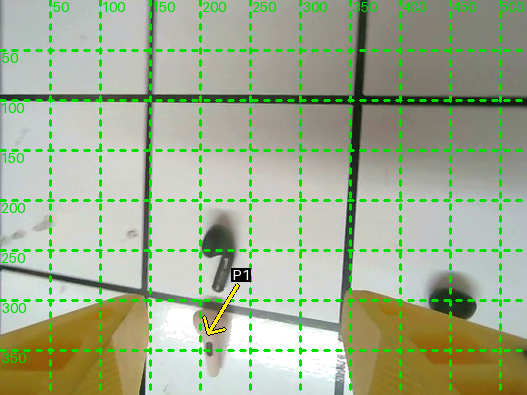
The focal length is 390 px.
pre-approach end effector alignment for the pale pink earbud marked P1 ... 1 centimeter left and 8 centimeters down
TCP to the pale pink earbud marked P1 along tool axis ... 6 centimeters
